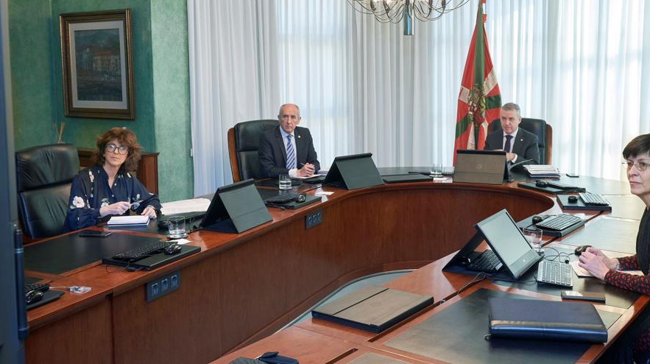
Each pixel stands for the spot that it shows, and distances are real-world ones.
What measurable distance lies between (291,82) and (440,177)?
8.12ft

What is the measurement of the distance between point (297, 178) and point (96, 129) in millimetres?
2378

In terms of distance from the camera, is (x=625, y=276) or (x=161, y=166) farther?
(x=161, y=166)

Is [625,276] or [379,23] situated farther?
[379,23]

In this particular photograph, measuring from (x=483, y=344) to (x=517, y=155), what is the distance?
362cm

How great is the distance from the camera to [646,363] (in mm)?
2534

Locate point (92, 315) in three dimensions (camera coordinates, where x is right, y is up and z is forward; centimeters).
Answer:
(-87, -50, 254)

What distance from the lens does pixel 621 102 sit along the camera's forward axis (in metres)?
6.49

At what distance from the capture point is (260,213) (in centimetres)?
367

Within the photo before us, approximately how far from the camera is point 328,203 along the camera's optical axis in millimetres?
4379

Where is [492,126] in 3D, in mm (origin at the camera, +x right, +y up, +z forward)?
(1436, 479, 5878)

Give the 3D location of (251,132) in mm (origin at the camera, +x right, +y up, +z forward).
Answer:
(-589, 398, 5421)

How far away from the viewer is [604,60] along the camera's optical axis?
6.54 m

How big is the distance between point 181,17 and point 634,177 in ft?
14.6

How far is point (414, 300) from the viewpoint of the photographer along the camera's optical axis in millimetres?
2458

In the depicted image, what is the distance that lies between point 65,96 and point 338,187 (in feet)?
10.2

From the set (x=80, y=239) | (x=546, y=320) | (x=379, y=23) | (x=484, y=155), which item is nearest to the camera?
(x=546, y=320)

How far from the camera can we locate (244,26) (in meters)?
6.59

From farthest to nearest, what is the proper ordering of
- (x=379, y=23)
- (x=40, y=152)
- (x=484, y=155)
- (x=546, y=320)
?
(x=379, y=23) → (x=484, y=155) → (x=40, y=152) → (x=546, y=320)

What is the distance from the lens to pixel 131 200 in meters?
3.95

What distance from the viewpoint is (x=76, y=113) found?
6.37 meters

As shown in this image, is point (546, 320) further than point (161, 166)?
No

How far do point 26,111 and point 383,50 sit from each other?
3720 mm
